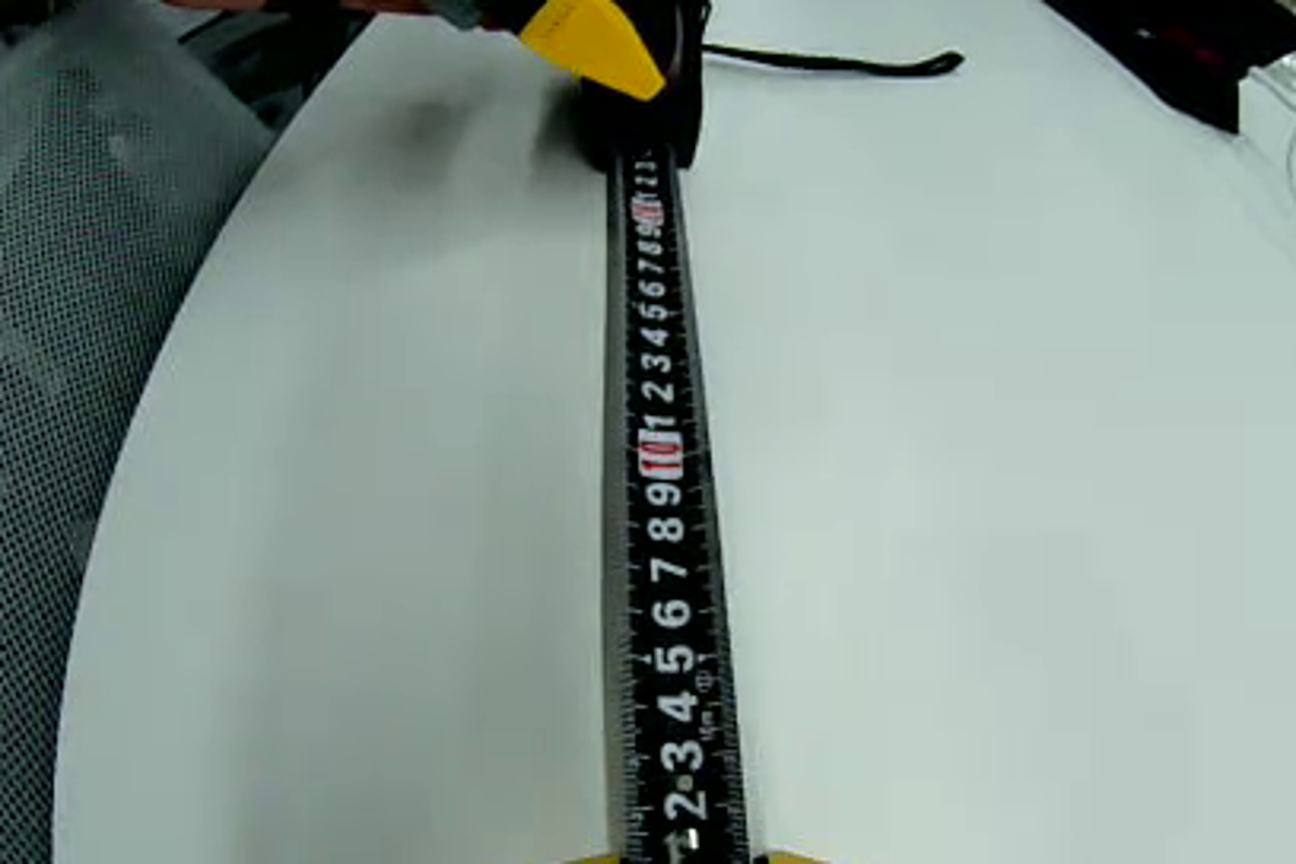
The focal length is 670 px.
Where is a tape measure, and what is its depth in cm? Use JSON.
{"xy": [675, 690], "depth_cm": 13.0}
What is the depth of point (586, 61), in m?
0.184
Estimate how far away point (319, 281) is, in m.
0.210
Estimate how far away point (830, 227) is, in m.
0.217
